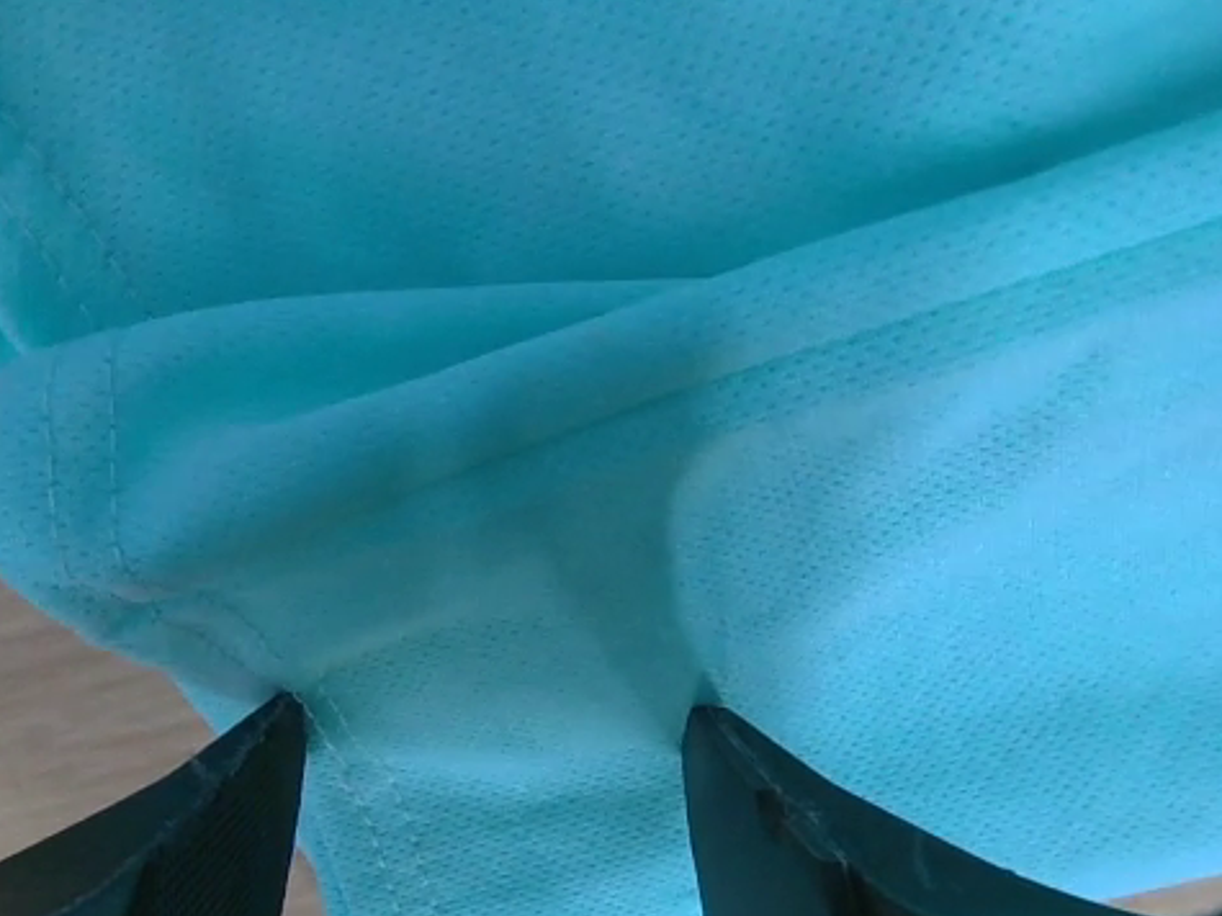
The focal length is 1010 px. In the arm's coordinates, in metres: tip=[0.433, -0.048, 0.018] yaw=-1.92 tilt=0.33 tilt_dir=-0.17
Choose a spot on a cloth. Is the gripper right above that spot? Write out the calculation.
Cloth: at (513, 369)
Where the gripper would land: (501, 718)
Gap right in the picture: about 0.002 m
Gap up in the picture: about 0.055 m
Picture right, in the arm's axes = (cos(yaw), sin(yaw)) = (cos(-1.92), sin(-1.92)) = (-0.342, -0.940)
Picture up, in the arm's axes = (-sin(yaw), cos(yaw)) = (0.940, -0.342)
Move = gap right * picture right + gap up * picture up = 0.002 * (-0.342, -0.940) + 0.055 * (0.940, -0.342) = (0.051, -0.021) m
New position = tip + move = (0.433, -0.048) + (0.051, -0.021) = (0.484, -0.069) m
Distance to move = sqrt(0.051^2 + (-0.021)^2) = 0.055 m
Lined up (within 0.02 m)? 0.055 >= 0.02, so no
